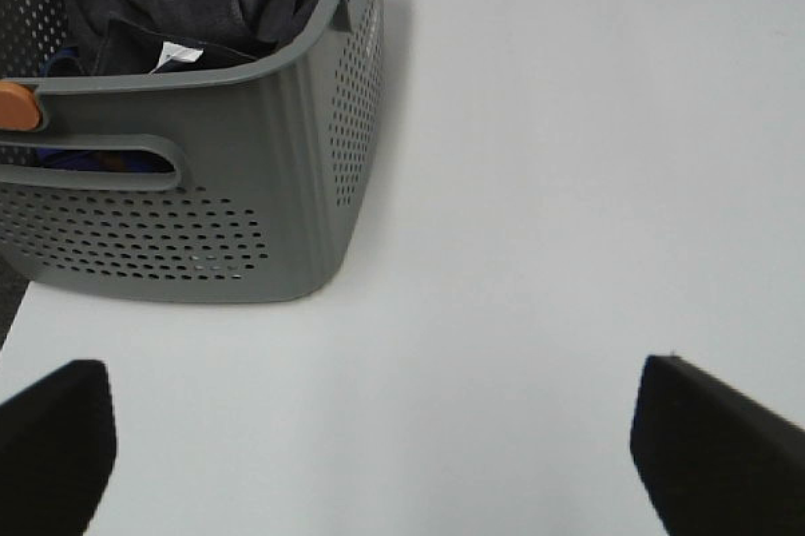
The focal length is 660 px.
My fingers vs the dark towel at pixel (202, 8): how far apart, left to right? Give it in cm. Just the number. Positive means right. -10.9
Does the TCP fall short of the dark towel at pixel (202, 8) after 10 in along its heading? Yes
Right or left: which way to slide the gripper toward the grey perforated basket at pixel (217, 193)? left
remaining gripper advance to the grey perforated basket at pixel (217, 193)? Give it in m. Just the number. 0.225
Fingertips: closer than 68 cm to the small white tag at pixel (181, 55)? Yes
